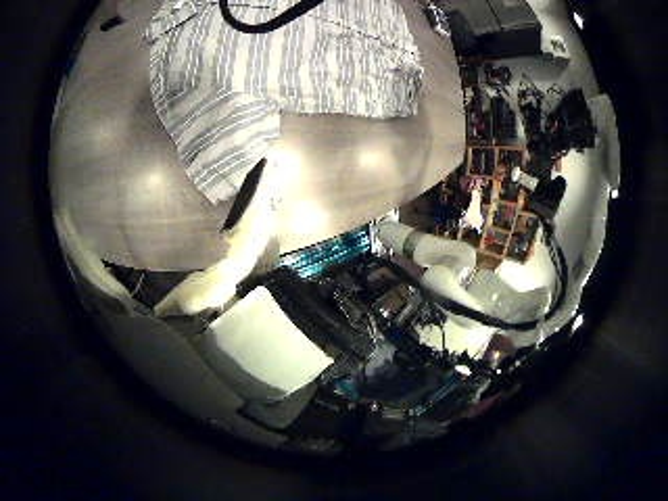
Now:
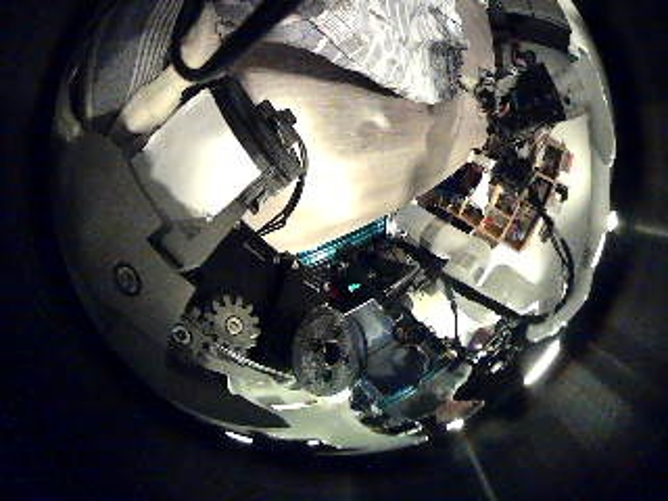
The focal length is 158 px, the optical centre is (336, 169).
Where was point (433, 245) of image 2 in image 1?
[415, 254]
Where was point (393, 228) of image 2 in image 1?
[379, 246]
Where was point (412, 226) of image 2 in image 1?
[394, 240]
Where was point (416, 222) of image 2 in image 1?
[397, 235]
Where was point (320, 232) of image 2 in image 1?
[300, 235]
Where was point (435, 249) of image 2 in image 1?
[417, 258]
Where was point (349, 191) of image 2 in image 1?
[324, 197]
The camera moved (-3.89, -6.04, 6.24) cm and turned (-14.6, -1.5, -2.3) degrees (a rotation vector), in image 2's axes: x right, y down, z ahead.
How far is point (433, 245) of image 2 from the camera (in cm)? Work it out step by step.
In image 1: (415, 254)
Lens distortion: too large to triangulate
Depth ≈ 35.6 cm
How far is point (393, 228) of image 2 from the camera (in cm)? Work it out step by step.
In image 1: (379, 246)
Lens distortion: too large to triangulate
Depth ≈ 50.2 cm
